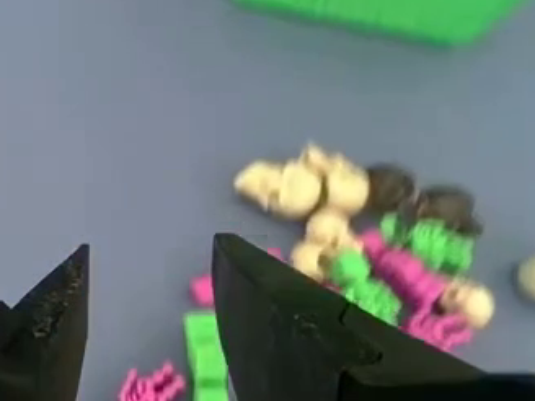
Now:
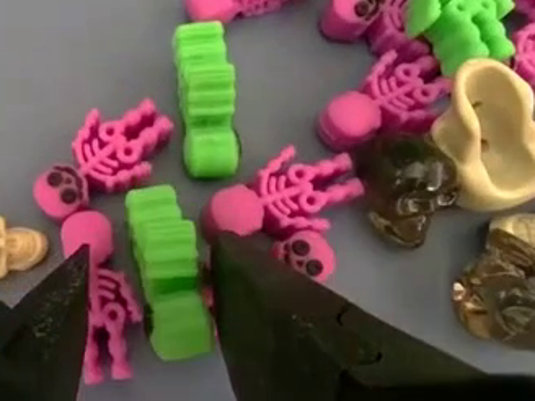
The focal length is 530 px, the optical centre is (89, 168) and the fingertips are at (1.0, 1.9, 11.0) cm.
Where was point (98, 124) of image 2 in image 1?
[136, 380]
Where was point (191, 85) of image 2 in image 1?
[197, 358]
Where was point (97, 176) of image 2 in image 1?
out of view
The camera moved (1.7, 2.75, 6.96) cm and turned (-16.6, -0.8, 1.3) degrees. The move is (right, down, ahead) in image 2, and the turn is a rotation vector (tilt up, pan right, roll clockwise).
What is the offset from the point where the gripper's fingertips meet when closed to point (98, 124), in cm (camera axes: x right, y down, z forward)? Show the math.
In image 1: (136, 380)
Lens distortion: small
Without the rotation = (136, 380) rotated by (16.6, 0.8, -1.3) degrees = (143, 215)
Disparity in y = 215 − 124 = 91 px
Pixels from centre = 215 − 168 = 47 px
Depth = (focal length × move down − pixels from centre × move ahead) ÷ disparity = (530 × 2.75 − 47 × 6.96) ÷ 91 = (1457.5 − 327.12) ÷ 91 = 1130.38 ÷ 91 = 12.4 cm
Right of the camera = (x − centre x) × depth ÷ focal length = (98 − 89) × 12.4 ÷ 530 = 0.2 cm
Down from the camera = (y − centre y) × depth ÷ focal length = (124 − 168) × 12.4 ÷ 530 = -1.0 cm
Offset = (right, down, depth) − fingertips = (0.2, -1.0, 12.4) − (1.0, 1.9, 11.0) = (-0.8, -2.9, 1.4) cm
Between the fingers? no
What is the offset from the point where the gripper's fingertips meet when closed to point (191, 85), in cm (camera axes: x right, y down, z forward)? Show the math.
In image 1: (197, 358)
Lens distortion: small
Without the rotation = (197, 358) rotated by (16.6, 0.8, -1.3) degrees = (201, 195)
Disparity in y = 195 − 85 = 110 px
Pixels from centre = 195 − 168 = 27 px
Depth = (focal length × move down − pixels from centre × move ahead) ÷ disparity = (530 × 2.75 − 27 × 6.96) ÷ 110 = (1457.5 − 187.92) ÷ 110 = 1269.58 ÷ 110 = 11.5 cm
Right of the camera = (x − centre x) × depth ÷ focal length = (191 − 89) × 11.5 ÷ 530 = 2.2 cm
Down from the camera = (y − centre y) × depth ÷ focal length = (85 − 168) × 11.5 ÷ 530 = -1.8 cm
Offset = (right, down, depth) − fingertips = (2.2, -1.8, 11.5) − (1.0, 1.9, 11.0) = (1.2, -3.7, 0.5) cm
Between the fingers? no
